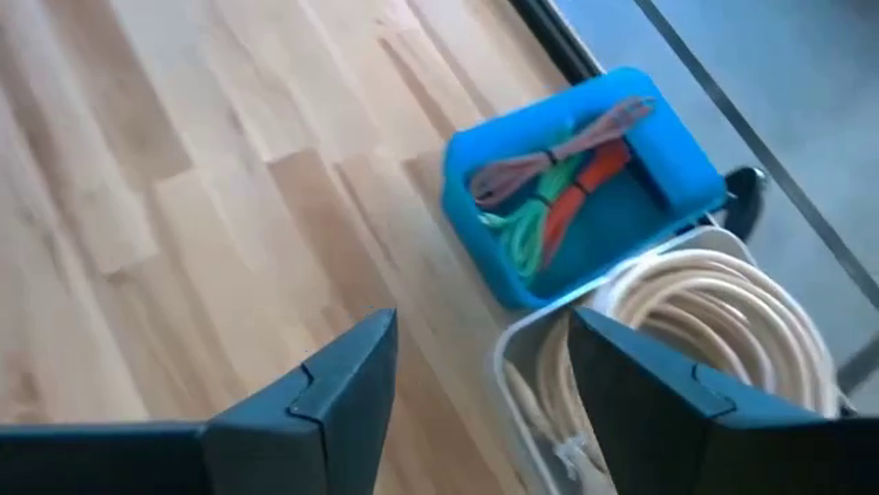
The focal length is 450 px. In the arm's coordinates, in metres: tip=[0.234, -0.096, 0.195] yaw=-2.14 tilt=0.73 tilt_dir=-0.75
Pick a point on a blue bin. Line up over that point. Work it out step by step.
Blue bin: pixel (584, 179)
Where the gripper would land: (414, 381)
Offset right in the picture ≈ 0.129 m
Offset up in the picture ≈ 0.153 m
Picture right, in the arm's axes = (cos(yaw), sin(yaw)) = (cos(-2.14), sin(-2.14)) = (-0.539, -0.842)
Picture up, in the arm's axes = (-sin(yaw), cos(yaw)) = (0.842, -0.539)
Move = offset right * picture right + offset up * picture up = 0.129 * (-0.539, -0.842) + 0.153 * (0.842, -0.539) = (0.059, -0.191) m
Target = tip + move = (0.234, -0.096) + (0.059, -0.191) = (0.293, -0.287) m
Distance to move = sqrt(0.059^2 + (-0.191)^2) = 0.200 m
Lined up before the move (within 0.02 m)? 0.200 >= 0.02, so no
